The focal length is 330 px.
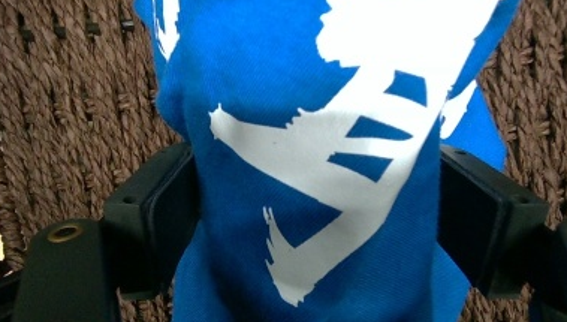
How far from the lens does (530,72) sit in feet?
0.365

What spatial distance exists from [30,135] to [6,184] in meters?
0.021

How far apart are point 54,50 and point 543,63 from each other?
0.168 m

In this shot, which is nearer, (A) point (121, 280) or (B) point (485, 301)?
(A) point (121, 280)

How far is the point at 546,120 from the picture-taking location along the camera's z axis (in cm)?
11.3

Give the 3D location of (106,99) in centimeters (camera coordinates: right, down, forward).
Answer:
(-6.2, -2.2, 11.5)

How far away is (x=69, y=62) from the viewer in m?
0.117

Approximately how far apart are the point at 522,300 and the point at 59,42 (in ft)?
0.641

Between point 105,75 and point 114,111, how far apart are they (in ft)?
0.042

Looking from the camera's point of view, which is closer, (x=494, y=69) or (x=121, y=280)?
(x=121, y=280)

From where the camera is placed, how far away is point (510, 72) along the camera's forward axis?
11.0cm

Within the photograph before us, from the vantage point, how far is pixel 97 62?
115 millimetres

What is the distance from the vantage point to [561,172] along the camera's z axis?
11.4 centimetres

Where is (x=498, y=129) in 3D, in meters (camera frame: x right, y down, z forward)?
(0.076, -0.011, 0.113)

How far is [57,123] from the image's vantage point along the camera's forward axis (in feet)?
0.388

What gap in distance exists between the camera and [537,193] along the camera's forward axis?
0.378ft

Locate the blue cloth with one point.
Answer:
(323, 169)
